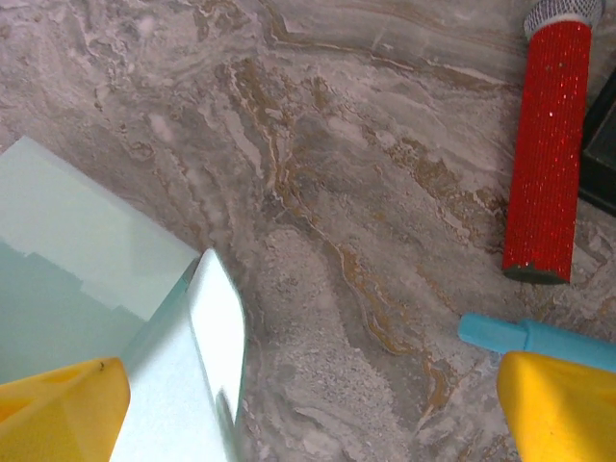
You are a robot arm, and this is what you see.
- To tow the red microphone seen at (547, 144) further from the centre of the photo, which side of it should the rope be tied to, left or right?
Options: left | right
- right
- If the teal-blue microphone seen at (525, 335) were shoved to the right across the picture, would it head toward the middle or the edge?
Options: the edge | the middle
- the edge
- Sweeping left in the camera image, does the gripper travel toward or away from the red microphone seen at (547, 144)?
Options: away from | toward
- away from
